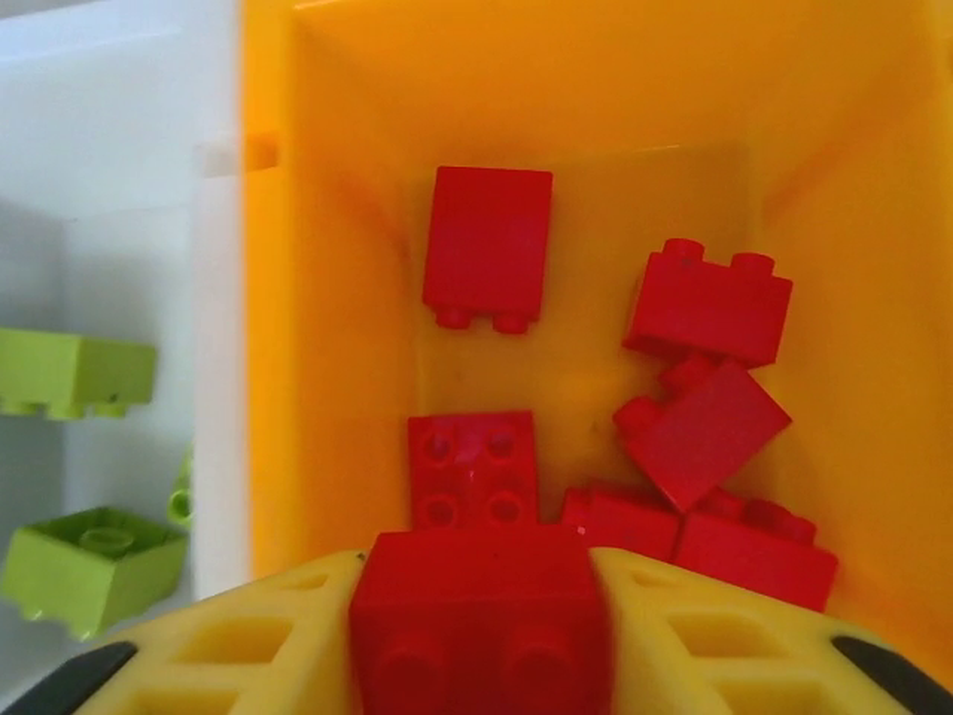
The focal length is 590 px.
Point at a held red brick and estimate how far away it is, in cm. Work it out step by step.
Position in the image: (480, 595)
Edges: (350, 620), (609, 620)
Apparent size = 609 - 350 = 259 px
Real size ≈ 3.1 cm
Distance from the camera = focal length · real size / apparent size = 590 · 3.1 / 259 = 7.1 cm
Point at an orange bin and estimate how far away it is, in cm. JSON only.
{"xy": [328, 224], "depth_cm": 11.4}
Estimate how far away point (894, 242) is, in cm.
10.6
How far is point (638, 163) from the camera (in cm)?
16.3
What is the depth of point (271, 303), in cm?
10.0
